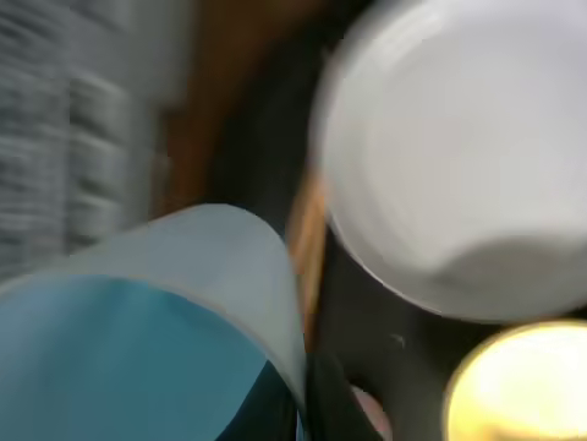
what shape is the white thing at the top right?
round, like a disc
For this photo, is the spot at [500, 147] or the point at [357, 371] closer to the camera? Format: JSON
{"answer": "spot at [500, 147]"}
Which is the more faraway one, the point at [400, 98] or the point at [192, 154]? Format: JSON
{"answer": "point at [192, 154]"}
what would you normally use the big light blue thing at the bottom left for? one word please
drinking
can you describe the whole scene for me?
it's a blurry close-up with a large light blue cup-like object at the bottom left and a round white object at the top right. a bright yellow round thing sits at the bottom right, and there's a thin orange-brown stick-like shape in the middle on a dark surface. some grey blocky shapes are out of focus at the top left, and dark gripper tips show at the bottom.
